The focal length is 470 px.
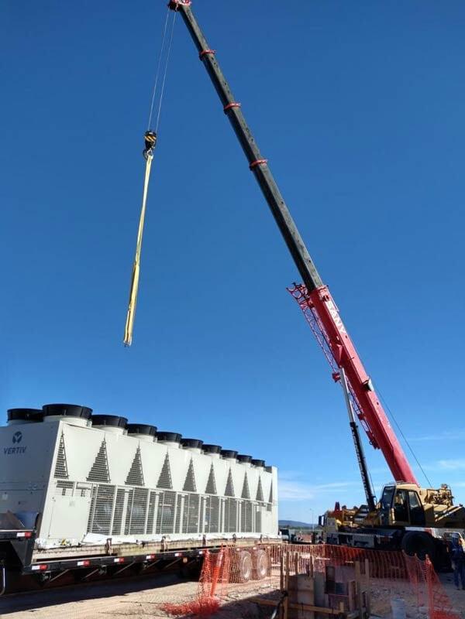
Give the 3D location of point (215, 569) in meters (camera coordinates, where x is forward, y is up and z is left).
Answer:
(14.05, -7.84, 0.52)

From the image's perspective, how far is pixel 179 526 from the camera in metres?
14.9

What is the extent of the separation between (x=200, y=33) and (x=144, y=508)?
61.9ft

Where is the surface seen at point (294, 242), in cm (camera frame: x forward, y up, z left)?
(1939, 278, -256)

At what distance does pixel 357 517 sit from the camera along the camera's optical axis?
813 inches

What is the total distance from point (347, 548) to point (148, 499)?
8.30 metres

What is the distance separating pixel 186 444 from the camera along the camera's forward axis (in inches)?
672

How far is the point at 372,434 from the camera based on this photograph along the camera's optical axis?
18750 millimetres

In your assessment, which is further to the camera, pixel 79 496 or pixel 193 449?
pixel 193 449

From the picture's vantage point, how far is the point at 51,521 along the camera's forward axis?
424 inches

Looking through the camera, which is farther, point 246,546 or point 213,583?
point 246,546

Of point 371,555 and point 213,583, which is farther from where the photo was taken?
point 371,555

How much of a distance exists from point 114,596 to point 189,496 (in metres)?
4.15

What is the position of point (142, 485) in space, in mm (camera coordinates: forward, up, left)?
(13648, -5150, 2615)

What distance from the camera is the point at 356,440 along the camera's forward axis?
1947 cm

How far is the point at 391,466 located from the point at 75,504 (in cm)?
1246

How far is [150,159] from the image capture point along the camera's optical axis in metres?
10.8

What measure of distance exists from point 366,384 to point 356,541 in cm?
603

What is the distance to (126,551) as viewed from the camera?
451 inches

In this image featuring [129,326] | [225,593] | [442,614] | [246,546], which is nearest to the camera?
[129,326]

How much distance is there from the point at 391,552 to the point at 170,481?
868 centimetres

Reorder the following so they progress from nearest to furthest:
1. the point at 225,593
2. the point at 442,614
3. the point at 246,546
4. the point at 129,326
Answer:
the point at 129,326 → the point at 442,614 → the point at 225,593 → the point at 246,546

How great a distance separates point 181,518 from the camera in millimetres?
15062
